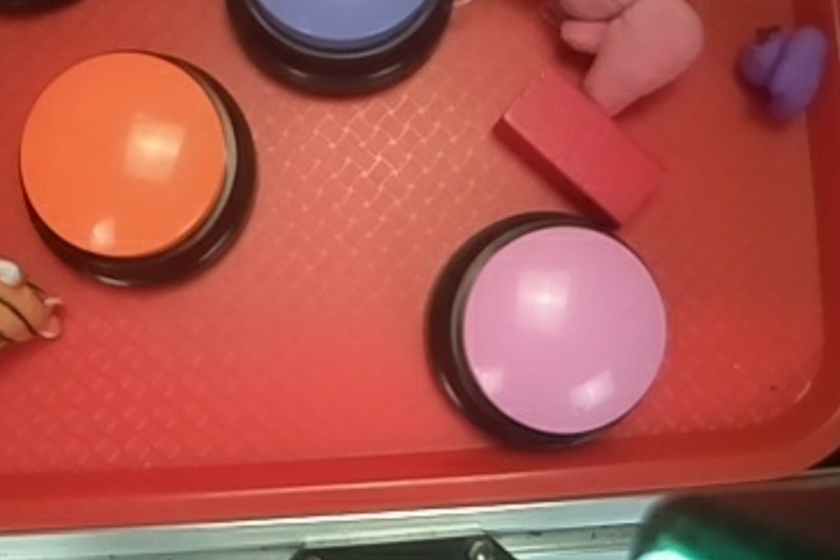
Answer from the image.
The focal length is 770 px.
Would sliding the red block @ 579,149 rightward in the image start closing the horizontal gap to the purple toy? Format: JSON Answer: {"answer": "yes"}
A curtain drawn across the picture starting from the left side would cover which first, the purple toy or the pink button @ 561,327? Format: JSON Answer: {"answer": "the pink button"}
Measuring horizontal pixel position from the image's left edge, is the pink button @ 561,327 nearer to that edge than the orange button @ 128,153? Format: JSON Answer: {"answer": "no"}
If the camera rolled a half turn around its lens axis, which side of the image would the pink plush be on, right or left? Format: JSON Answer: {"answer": "left"}
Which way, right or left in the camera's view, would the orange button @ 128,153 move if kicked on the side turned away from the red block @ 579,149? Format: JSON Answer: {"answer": "right"}
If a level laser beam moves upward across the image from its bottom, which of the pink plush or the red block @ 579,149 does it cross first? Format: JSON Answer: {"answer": "the red block"}
